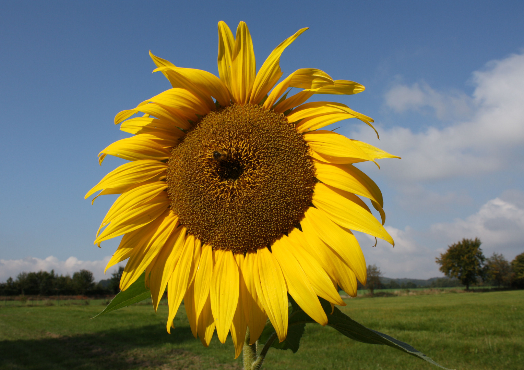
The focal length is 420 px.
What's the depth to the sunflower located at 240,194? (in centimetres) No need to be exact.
40 centimetres
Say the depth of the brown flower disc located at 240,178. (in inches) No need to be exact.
16 inches
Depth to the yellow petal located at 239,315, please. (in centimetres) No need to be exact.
36 centimetres
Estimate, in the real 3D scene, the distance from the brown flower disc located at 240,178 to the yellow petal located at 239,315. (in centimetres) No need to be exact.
12 centimetres
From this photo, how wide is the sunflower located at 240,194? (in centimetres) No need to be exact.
27 centimetres
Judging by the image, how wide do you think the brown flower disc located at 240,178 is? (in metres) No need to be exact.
0.14 metres
